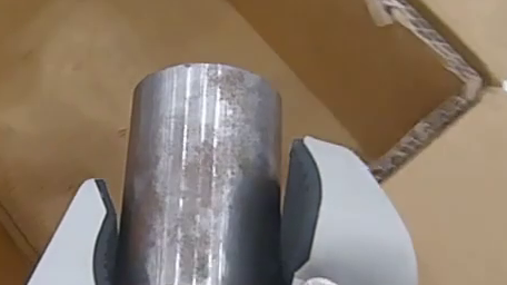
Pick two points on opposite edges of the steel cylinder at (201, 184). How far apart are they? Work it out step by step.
True size ≈ 3.3 cm
Edge pixels: (124, 184), (279, 185)
Apparent size = √((279 - 124)² + (185 - 184)²) = 155 px
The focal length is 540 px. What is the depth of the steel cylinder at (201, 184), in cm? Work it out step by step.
Distance from the camera = focal length × true size / apparent size = 540 × 3.3 / 155 = 11.5 cm
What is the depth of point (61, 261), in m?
0.10
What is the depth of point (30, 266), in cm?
35.6
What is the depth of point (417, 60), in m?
0.22
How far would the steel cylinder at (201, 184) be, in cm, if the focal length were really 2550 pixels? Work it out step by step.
Distance from the camera = focal length × true size / apparent size = 2550 × 3.3 / 155 = 54.3 cm
